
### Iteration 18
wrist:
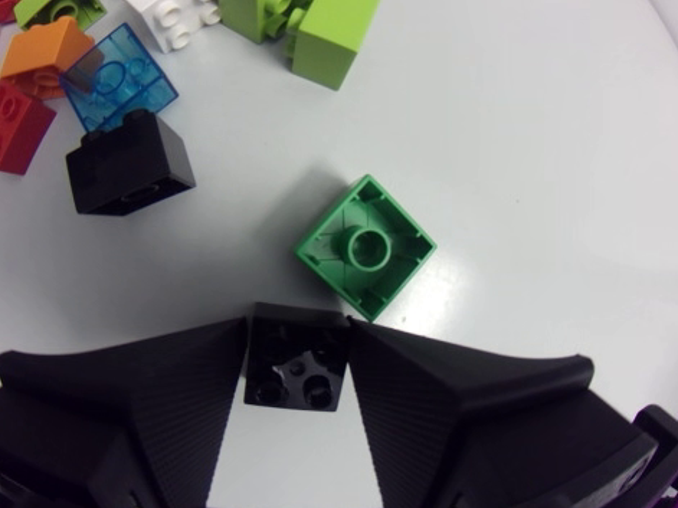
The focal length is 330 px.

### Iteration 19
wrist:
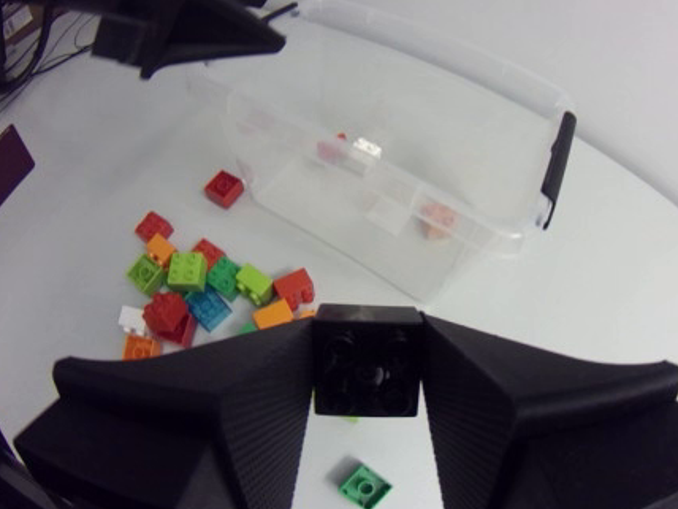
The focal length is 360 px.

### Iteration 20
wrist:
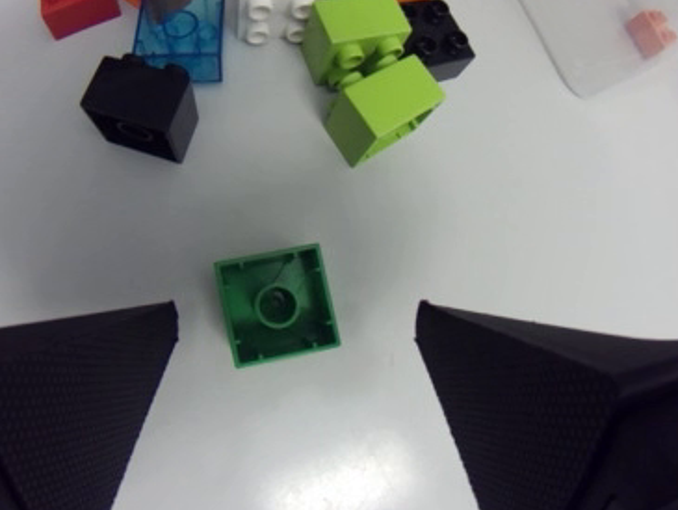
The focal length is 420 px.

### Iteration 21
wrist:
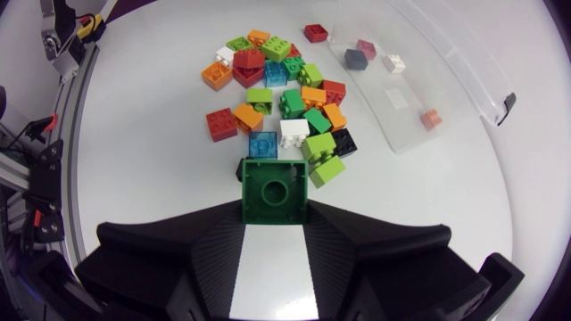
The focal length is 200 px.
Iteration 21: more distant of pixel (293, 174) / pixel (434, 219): Pixel (434, 219).
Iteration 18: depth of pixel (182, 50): 9.7 centimetres.
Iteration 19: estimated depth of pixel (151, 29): 10.7 centimetres.
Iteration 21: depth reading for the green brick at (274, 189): 10.2 centimetres.
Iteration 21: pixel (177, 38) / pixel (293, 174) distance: 36.8 centimetres.
